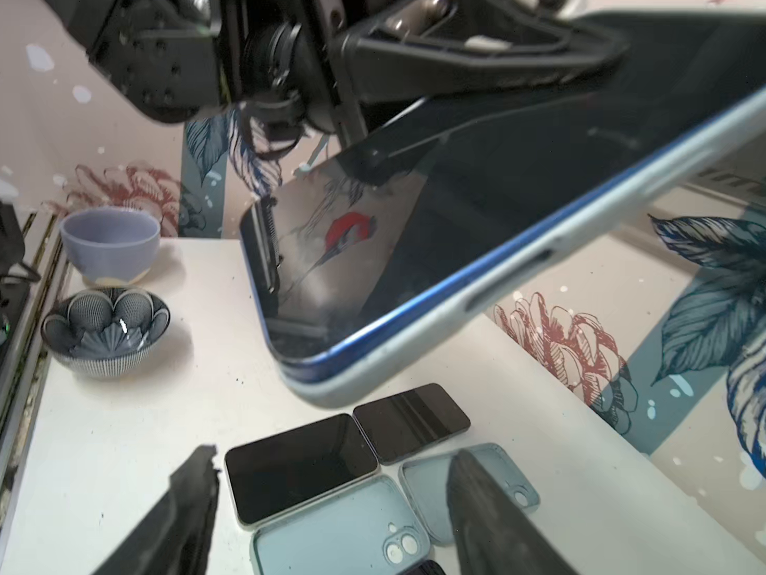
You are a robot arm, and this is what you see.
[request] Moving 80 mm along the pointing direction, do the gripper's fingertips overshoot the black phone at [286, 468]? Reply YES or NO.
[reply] NO
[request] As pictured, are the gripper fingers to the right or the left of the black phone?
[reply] right
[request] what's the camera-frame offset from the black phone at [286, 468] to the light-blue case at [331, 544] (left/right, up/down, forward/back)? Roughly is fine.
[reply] right 44 mm, down 39 mm and back 40 mm
